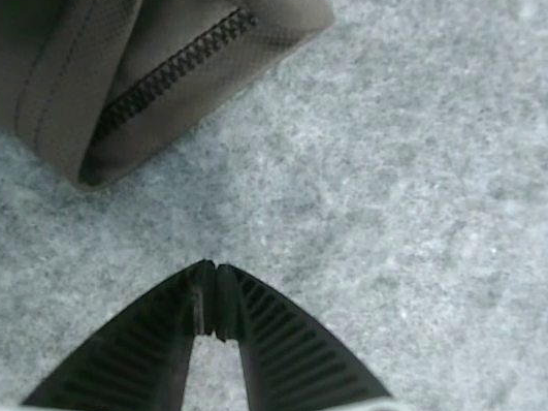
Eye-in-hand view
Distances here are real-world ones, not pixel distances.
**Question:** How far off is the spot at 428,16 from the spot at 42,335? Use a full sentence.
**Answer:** The spot at 428,16 lies at a distance from the spot at 42,335 of about 14.2 cm.

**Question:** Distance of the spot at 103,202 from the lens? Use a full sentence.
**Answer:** From where the picture was taken, the spot at 103,202 is about 13.4 cm away.

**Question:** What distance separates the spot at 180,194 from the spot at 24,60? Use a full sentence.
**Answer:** The direct distance between the spot at 180,194 and the spot at 24,60 works out to 5.4 cm.

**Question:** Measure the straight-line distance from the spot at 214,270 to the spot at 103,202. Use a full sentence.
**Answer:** distance from the spot at 214,270 to the spot at 103,202 is roughly 4.0 cm

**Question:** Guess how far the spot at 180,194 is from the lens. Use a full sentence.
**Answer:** The estimated depth of the spot at 180,194 from the camera is 13.3 cm.

